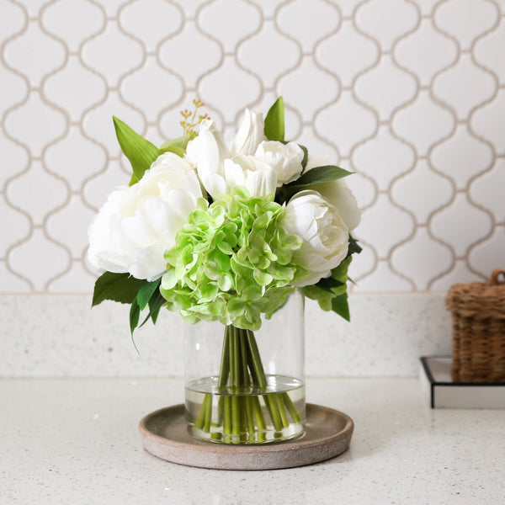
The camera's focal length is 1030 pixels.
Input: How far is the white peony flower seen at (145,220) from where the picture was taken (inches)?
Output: 36.1 in
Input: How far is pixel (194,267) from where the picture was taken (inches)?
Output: 35.5 in
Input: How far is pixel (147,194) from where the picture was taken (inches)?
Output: 36.8 in
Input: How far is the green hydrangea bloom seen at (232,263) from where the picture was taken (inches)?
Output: 35.3 in
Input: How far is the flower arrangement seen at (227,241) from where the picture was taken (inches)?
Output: 35.4 in
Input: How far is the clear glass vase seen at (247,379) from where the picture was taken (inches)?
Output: 39.3 in
